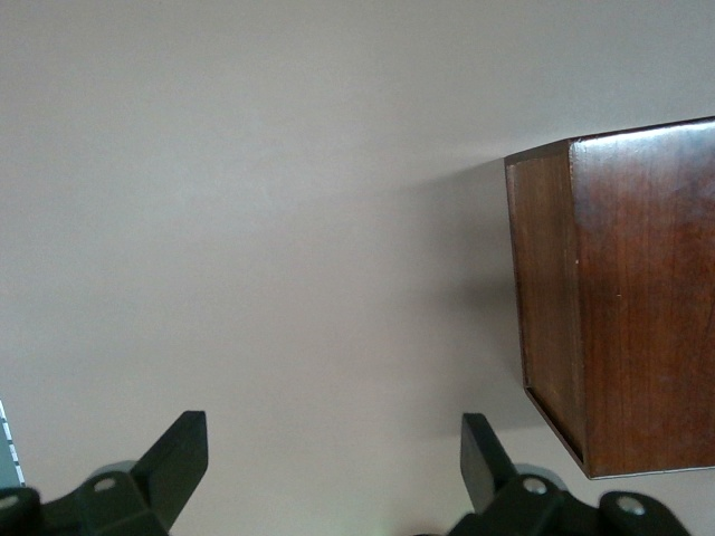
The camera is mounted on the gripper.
From the hand's current position, the whole block seen at (611, 211) is to the right.
On the wrist cam picture, the whole block seen at (611, 211) is away from where the fingers aim, vertically, by 3.9 in up.
Only counting the approach direction, the whole block seen at (611, 211) is forward of the fingertip plane by 9.5 in.
